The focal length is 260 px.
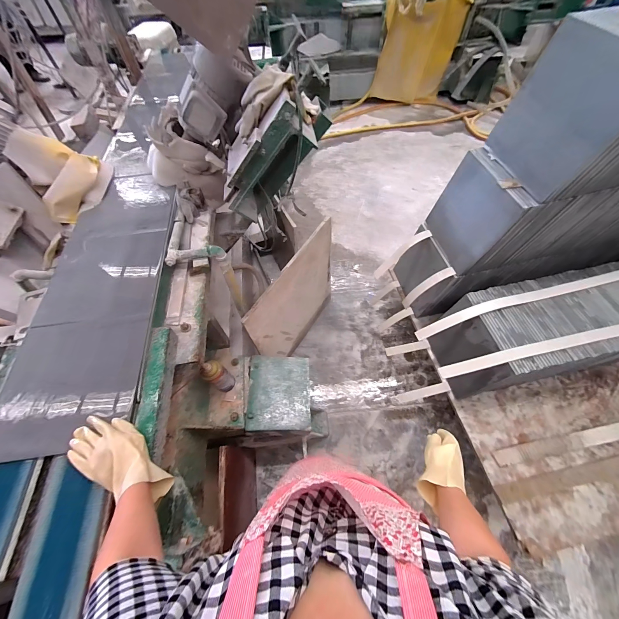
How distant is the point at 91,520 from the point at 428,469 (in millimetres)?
659

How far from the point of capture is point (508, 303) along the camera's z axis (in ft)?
3.381

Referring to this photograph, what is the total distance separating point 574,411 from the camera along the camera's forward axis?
1265mm

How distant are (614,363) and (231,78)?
217.9cm

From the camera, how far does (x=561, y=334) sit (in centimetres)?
100.8

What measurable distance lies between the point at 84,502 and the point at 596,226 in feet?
5.893

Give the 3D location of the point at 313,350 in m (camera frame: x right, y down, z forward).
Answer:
(0.023, 0.228, 1.462)

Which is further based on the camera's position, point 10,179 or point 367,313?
point 367,313

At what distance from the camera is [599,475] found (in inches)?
43.94

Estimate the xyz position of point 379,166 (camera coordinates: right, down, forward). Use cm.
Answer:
(59.8, -121.7, 225.6)

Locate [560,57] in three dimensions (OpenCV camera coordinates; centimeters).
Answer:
(65.8, -66.1, 69.4)

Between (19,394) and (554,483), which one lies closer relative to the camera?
(19,394)

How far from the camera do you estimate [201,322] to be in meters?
0.756

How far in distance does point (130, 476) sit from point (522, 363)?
1171mm

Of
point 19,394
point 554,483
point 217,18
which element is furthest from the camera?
point 554,483

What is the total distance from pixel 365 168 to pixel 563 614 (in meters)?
2.709

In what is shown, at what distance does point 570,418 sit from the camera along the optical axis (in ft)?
4.081

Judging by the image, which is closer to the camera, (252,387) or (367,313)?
(252,387)

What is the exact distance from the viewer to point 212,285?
1.091 metres

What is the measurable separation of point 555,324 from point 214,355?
1.319 meters

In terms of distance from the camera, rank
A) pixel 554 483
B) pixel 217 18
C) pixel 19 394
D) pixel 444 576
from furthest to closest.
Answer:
pixel 554 483
pixel 19 394
pixel 217 18
pixel 444 576

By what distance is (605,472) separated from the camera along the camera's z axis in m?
1.128

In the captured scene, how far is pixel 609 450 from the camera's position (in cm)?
118.2
